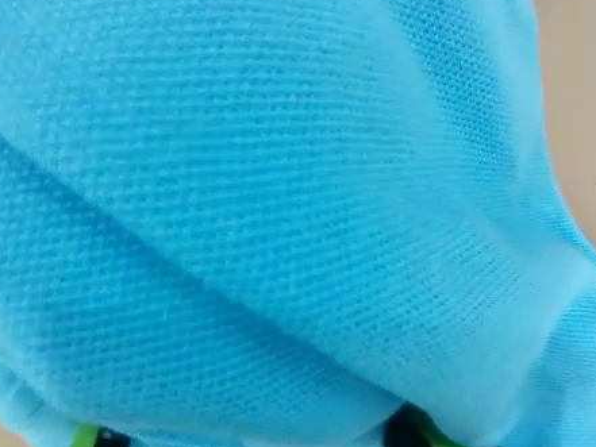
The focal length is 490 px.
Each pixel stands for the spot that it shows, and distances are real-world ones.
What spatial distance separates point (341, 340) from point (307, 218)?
0.023 metres

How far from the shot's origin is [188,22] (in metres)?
0.067

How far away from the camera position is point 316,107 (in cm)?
7.7

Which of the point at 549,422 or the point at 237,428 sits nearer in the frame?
the point at 237,428

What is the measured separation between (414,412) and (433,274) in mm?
42

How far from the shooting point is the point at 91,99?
67 millimetres

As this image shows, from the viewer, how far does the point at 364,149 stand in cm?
8.1

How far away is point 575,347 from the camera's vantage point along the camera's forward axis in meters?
0.127

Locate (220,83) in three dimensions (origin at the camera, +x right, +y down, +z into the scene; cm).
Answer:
(-1.1, -2.1, 7.1)

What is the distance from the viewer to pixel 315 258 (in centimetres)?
8.1

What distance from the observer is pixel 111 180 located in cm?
7.1

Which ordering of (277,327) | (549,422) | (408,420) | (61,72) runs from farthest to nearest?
(549,422), (408,420), (277,327), (61,72)

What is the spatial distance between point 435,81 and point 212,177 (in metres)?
0.046

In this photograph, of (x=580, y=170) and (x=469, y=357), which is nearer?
(x=469, y=357)

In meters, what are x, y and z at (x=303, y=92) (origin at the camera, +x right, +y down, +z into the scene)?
(0.001, -0.021, 0.075)

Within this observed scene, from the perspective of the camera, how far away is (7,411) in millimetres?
114

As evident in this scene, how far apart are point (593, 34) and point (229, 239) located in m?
0.111

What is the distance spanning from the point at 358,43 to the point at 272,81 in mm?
19

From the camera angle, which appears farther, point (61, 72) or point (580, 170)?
point (580, 170)

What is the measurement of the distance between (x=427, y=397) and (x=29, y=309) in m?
0.079

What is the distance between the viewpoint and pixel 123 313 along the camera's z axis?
3.11 inches

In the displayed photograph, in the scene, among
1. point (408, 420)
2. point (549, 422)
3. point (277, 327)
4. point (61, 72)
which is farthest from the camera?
point (549, 422)

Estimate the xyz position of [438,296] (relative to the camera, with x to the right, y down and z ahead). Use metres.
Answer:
(0.026, 0.013, 0.088)
